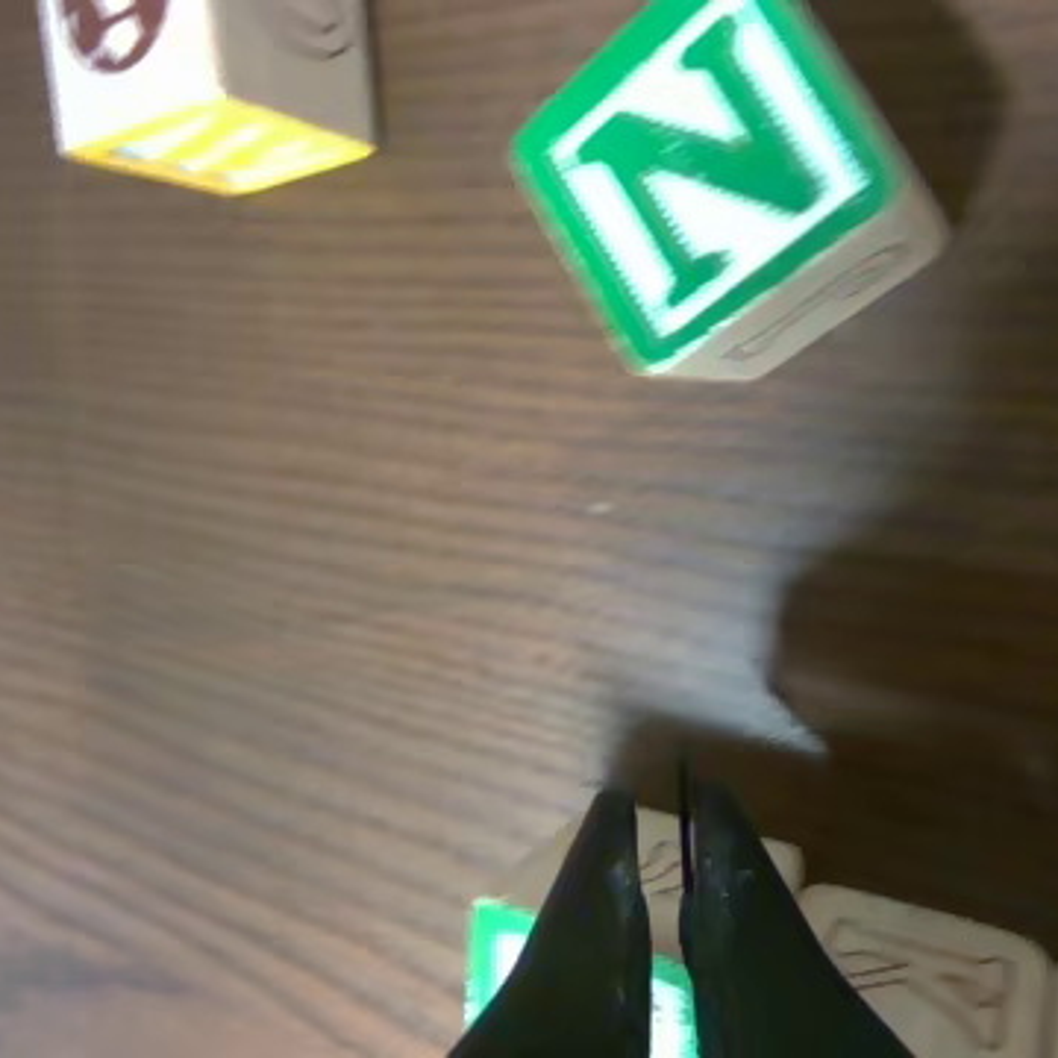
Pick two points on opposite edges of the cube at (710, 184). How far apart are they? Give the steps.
Real size ~ 3.0 cm
Edge pixels: (576, 275), (859, 86)
Size in pixels = sqrt((859 - 576)**2 + (275 - 86)**2) = 340 px
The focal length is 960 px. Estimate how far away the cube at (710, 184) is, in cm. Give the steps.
Depth = focal length * real size / size in pixels = 960 * 3.0 / 340 = 8.5 cm
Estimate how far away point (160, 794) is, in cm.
17.7
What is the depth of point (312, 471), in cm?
15.1
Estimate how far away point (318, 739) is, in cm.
15.7
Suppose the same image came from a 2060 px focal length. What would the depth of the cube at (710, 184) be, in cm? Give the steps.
Depth = focal length * real size / size in pixels = 2060 * 3.0 / 340 = 18.2 cm
